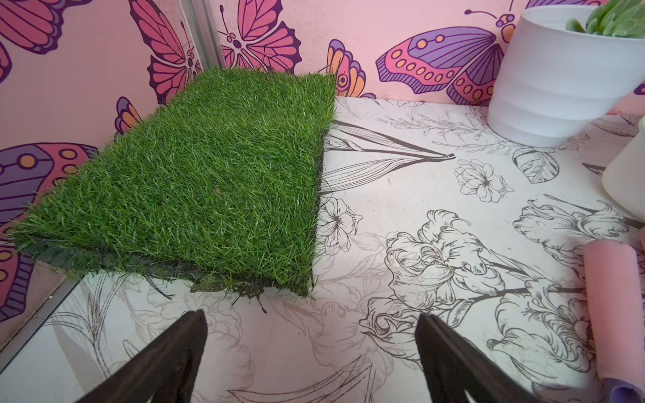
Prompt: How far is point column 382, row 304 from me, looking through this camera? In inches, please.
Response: I'd estimate 6.8in.

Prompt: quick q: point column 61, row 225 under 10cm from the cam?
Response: no

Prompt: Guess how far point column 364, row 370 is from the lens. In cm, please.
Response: Its depth is about 14.7cm.

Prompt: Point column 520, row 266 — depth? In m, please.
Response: 0.187m.

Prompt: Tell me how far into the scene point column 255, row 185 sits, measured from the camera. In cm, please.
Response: 21.7cm.

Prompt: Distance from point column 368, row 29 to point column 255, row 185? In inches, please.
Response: ~11.5in

